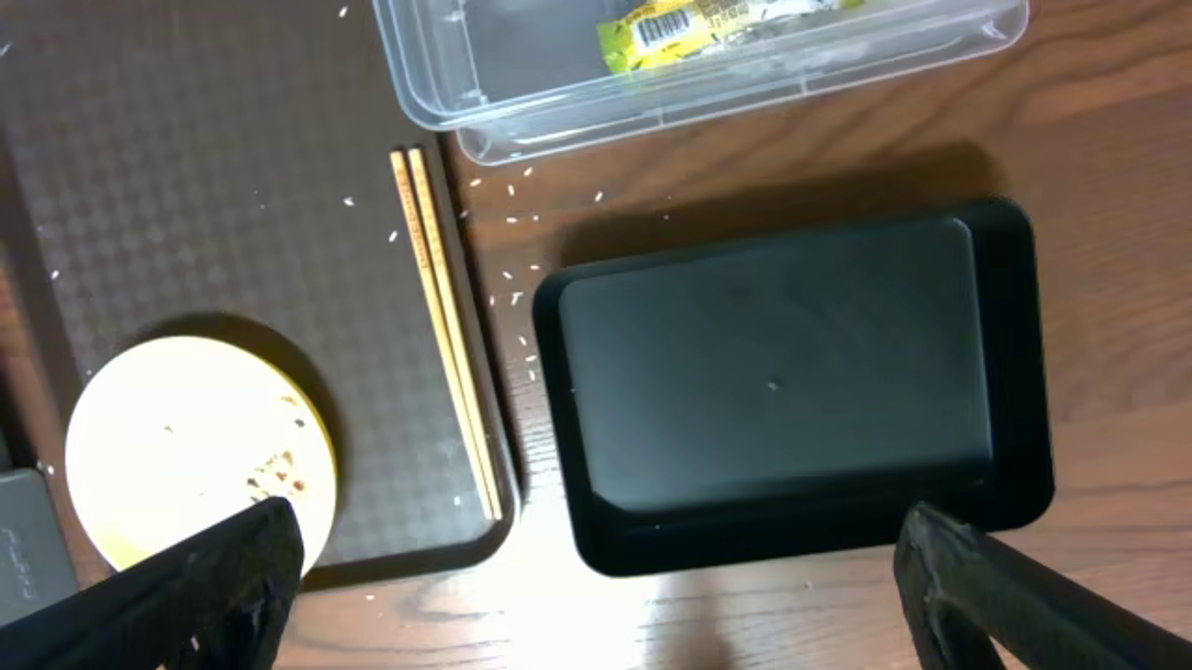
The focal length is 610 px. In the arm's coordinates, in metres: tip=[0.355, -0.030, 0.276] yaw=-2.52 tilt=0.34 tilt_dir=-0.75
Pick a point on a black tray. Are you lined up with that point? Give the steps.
Black tray: pixel (796, 389)
Where the gripper would land: (624, 345)
Offset right in the picture ≈ 0.105 m
Offset up in the picture ≈ -0.026 m
Picture right, in the arm's axes = (cos(yaw), sin(yaw)) = (cos(-2.52), sin(-2.52)) = (-0.813, -0.582)
Picture up, in the arm's axes = (-sin(yaw), cos(yaw)) = (0.582, -0.813)
Move = offset right · picture right + offset up · picture up = 0.105 · (-0.813, -0.582) + (-0.026) · (0.582, -0.813) = (-0.100, -0.040) m
New position = tip + move = (0.355, -0.030) + (-0.100, -0.040) = (0.255, -0.070) m
Length of the move = √((-0.100)² + (-0.040)²) = 0.108 m
Lined up (within 0.02 m)? 0.108 ≥ 0.02, so no
